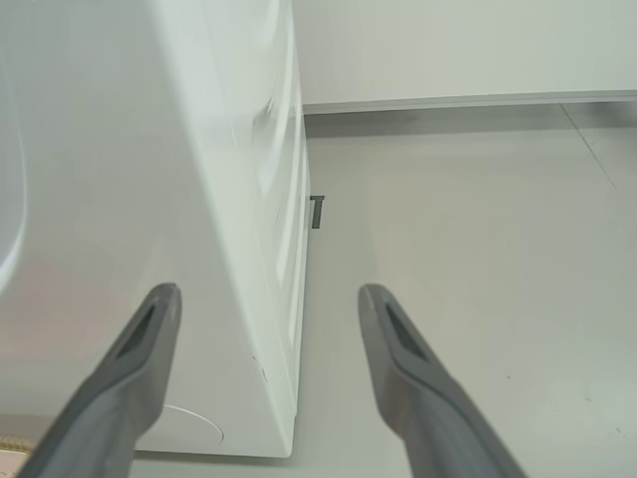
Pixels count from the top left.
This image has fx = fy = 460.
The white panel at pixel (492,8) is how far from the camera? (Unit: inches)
27.8
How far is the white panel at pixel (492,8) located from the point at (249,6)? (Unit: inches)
21.6
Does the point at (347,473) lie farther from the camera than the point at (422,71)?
Nope
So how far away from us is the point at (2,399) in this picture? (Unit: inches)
13.5
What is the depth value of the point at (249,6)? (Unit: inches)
11.1
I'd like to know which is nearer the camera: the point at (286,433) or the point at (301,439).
point at (286,433)
